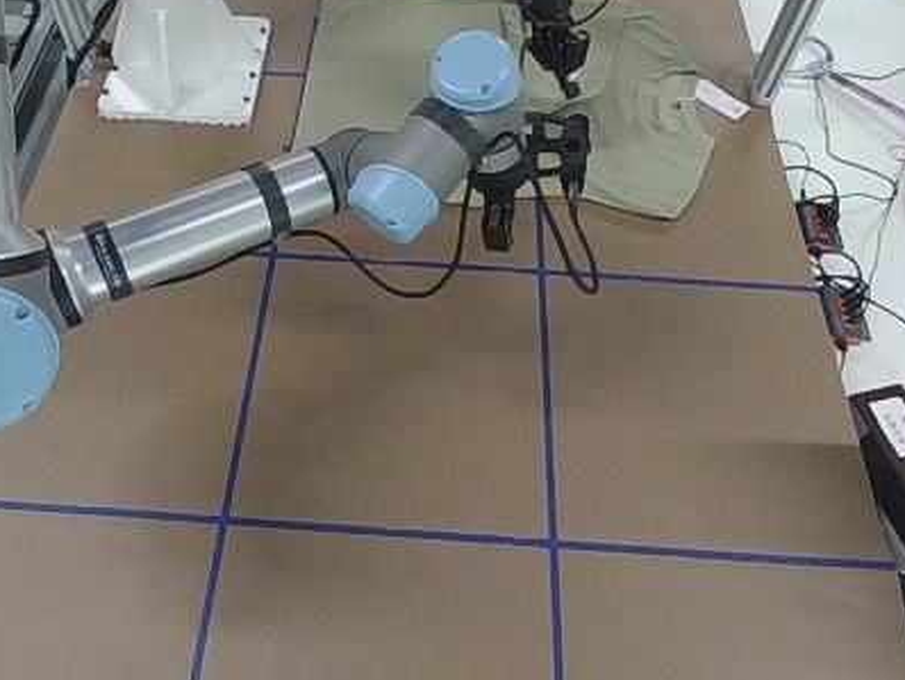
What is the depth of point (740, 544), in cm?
100.5
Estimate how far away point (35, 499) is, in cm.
103.2
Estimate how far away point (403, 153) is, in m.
0.738
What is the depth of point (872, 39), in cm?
170.5
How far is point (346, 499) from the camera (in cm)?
103.8
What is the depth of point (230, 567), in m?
0.987
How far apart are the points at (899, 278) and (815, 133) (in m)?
0.337
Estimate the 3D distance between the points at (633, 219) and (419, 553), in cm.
61.9
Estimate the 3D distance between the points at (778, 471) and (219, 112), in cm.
99.7
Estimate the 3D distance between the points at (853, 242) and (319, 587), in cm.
104.6
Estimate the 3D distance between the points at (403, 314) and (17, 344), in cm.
66.6
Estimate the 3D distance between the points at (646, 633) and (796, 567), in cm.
20.4
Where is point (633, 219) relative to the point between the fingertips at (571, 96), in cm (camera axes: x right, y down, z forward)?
10.9, 17.6, 6.3
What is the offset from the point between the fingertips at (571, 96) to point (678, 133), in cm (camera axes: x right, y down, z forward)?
21.2, 2.5, 15.7
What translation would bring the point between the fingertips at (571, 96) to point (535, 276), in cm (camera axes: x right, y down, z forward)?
-5.4, 26.4, -0.4
